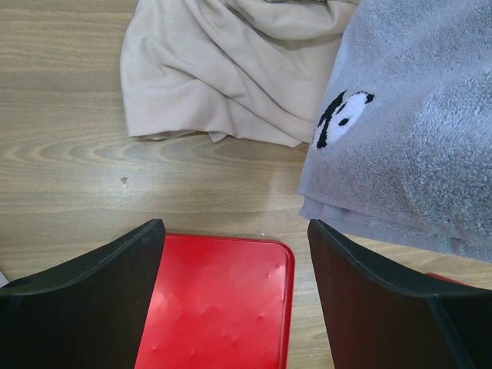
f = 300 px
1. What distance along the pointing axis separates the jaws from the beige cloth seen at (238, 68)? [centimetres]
20.6 centimetres
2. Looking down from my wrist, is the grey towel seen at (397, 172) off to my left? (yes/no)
no
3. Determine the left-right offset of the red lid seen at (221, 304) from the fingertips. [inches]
left by 0.9 inches
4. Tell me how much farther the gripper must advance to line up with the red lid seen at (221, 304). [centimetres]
2.9 centimetres
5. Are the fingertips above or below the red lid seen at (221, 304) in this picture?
above
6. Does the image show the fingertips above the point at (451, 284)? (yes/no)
yes
